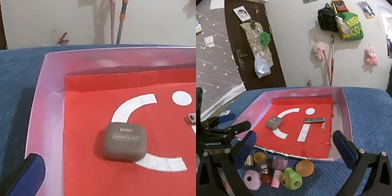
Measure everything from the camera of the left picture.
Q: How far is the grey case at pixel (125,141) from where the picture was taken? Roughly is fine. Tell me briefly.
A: The camera sees the grey case at pixel (125,141) at a depth of 22 centimeters.
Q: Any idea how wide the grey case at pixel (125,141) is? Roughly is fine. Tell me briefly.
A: The physical width of the grey case at pixel (125,141) comes out to 5 centimeters.
